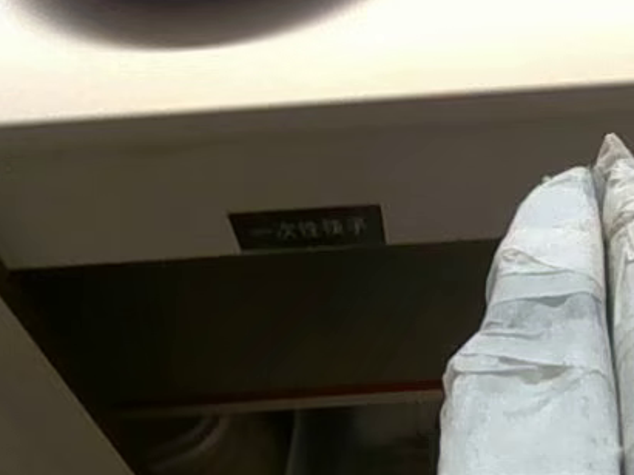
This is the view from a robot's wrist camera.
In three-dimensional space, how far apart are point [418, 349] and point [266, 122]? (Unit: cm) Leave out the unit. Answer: 44.9
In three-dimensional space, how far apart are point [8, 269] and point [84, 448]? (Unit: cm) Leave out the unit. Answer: 15.0
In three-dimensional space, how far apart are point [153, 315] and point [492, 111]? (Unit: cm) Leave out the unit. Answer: 54.8
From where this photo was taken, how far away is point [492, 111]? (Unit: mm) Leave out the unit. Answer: 380
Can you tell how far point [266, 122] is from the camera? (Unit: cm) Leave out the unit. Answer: 39.2
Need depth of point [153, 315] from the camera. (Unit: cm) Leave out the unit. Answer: 87.8
